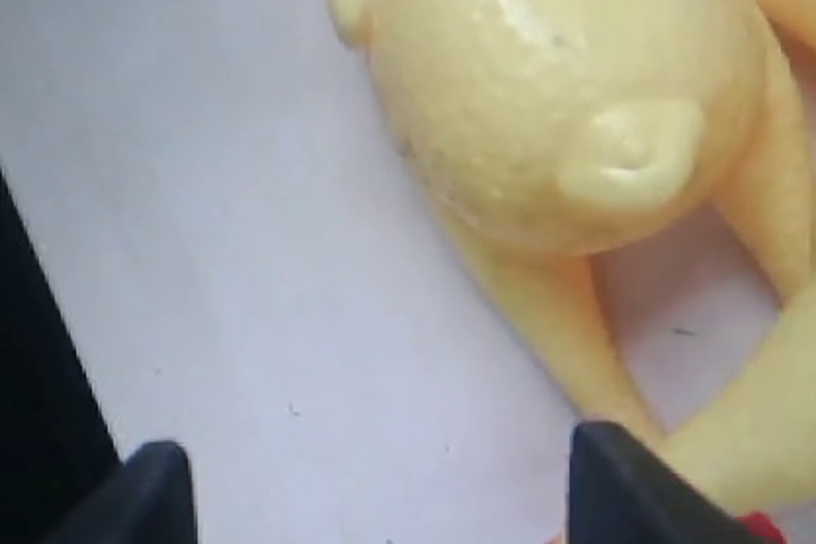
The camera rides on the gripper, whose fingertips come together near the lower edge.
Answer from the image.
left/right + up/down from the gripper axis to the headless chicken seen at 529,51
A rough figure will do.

right by 3 centimetres and up by 5 centimetres

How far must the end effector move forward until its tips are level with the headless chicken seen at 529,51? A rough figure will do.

8 centimetres

